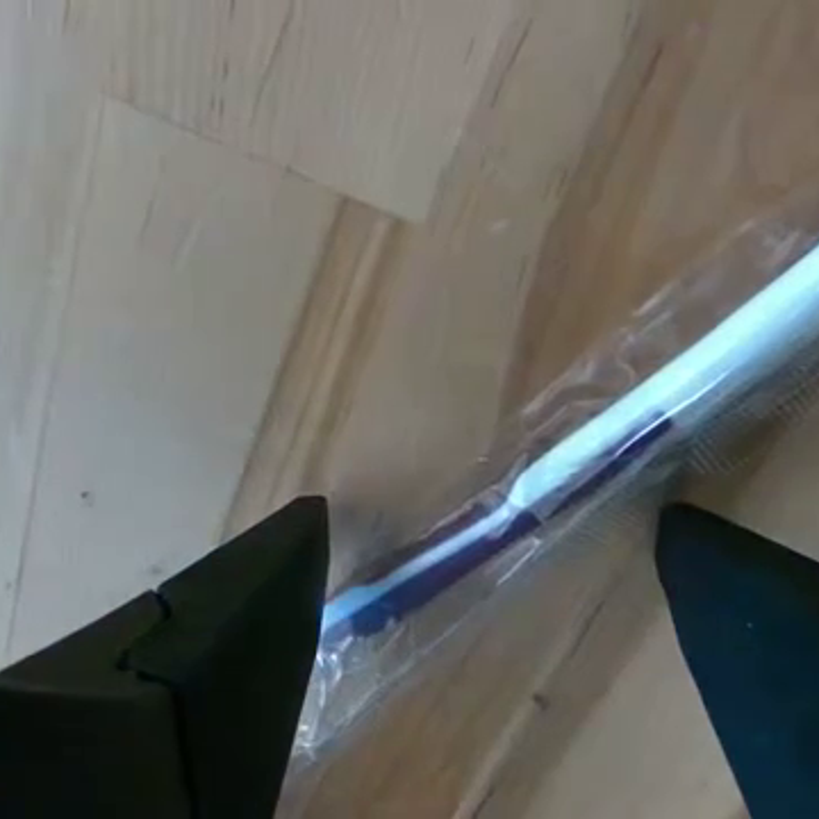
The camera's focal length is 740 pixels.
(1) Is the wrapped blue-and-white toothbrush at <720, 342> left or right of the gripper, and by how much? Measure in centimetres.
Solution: Right: 2.3cm
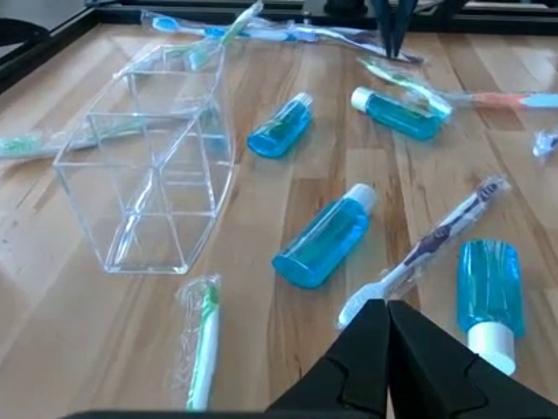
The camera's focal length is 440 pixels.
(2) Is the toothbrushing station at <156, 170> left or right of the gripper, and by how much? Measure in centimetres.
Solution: Left: 16.8cm
